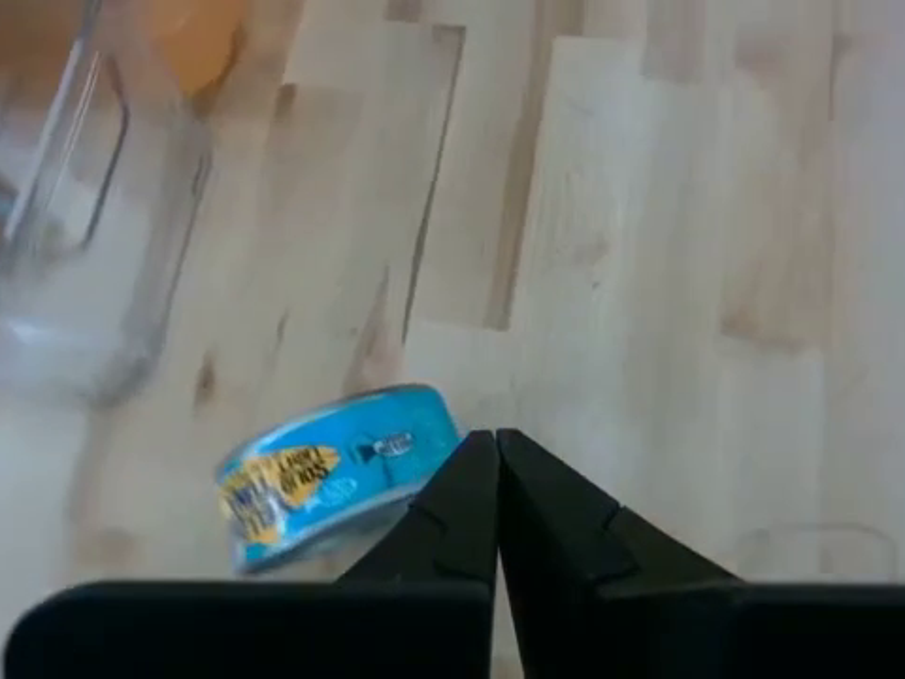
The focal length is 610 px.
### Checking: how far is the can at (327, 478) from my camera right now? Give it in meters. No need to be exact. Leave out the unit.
0.17

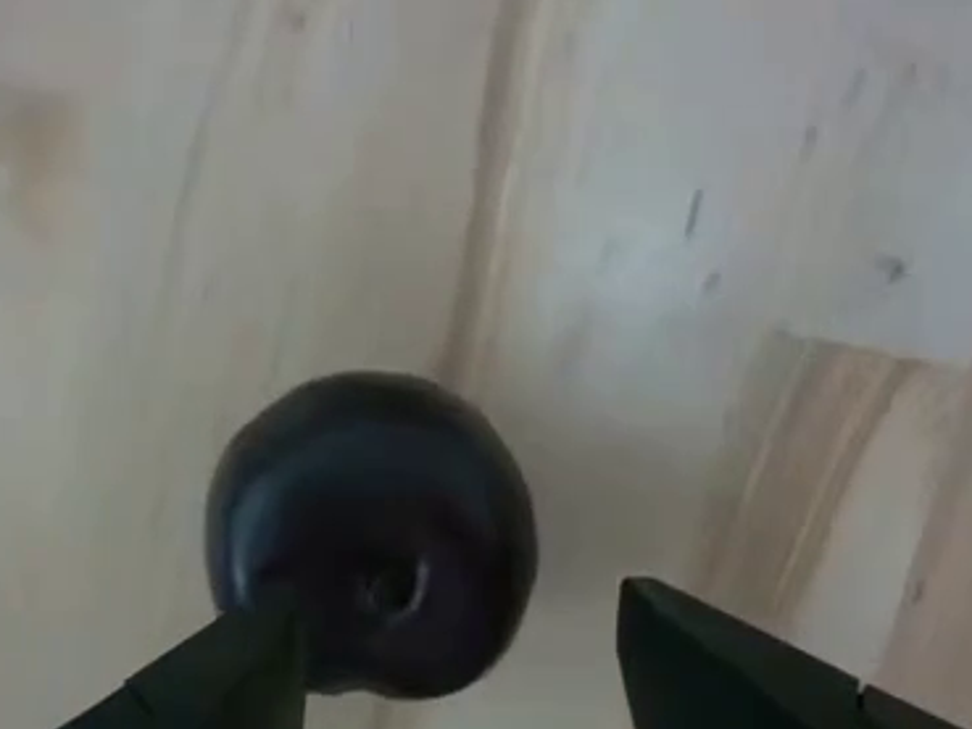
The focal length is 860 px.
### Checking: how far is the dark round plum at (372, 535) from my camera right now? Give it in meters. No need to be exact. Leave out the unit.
0.13

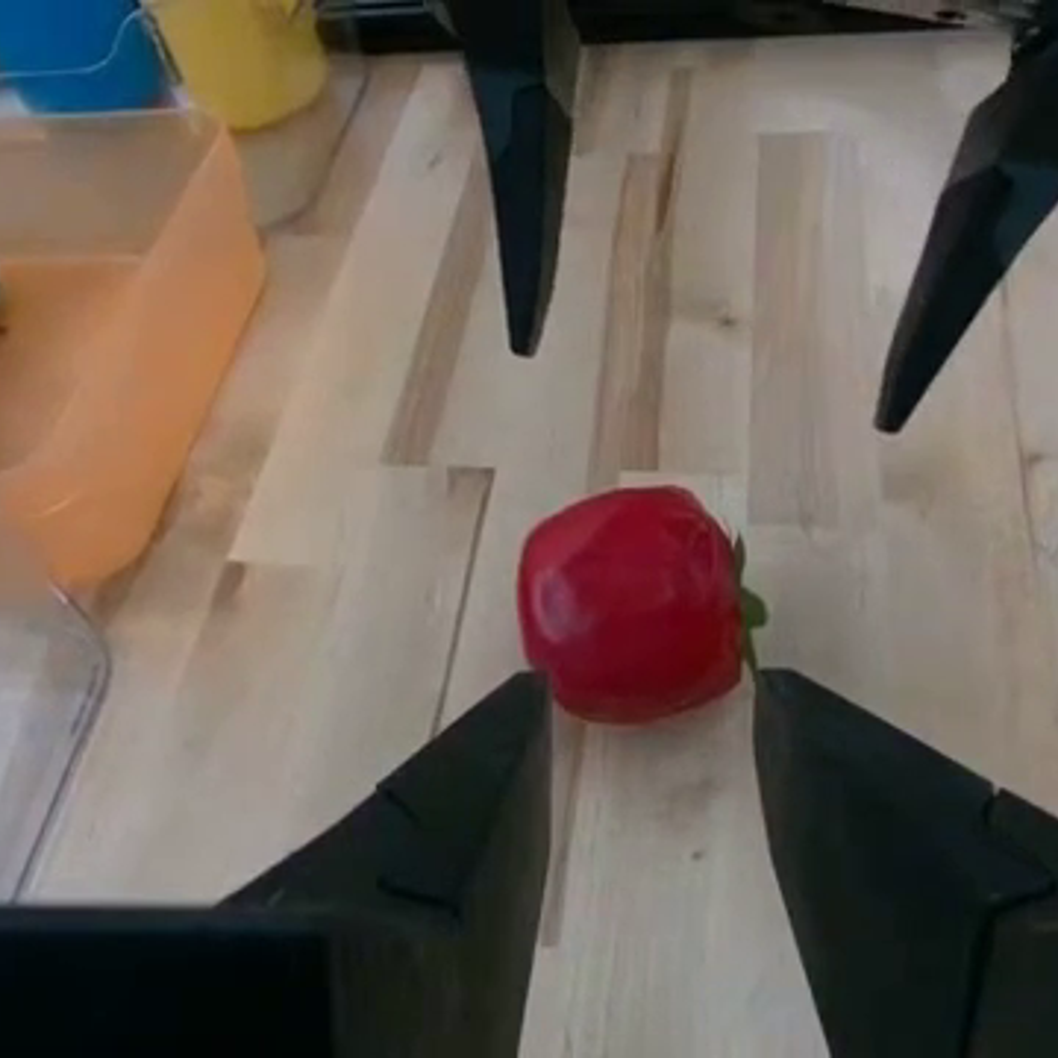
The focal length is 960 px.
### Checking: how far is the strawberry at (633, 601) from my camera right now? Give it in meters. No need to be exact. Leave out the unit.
0.23

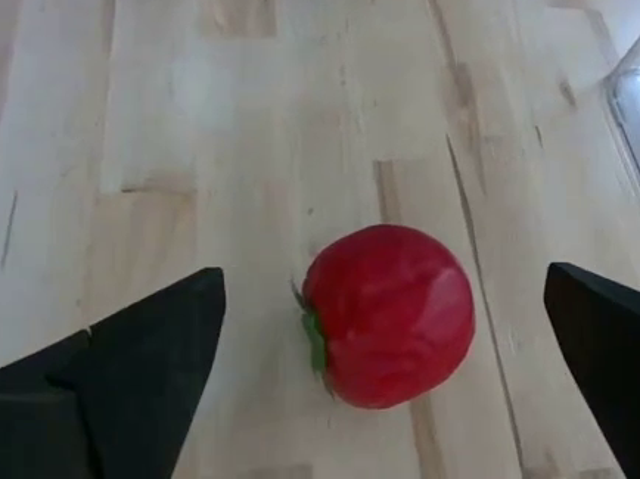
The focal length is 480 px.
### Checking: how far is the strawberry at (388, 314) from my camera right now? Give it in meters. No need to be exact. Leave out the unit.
0.16

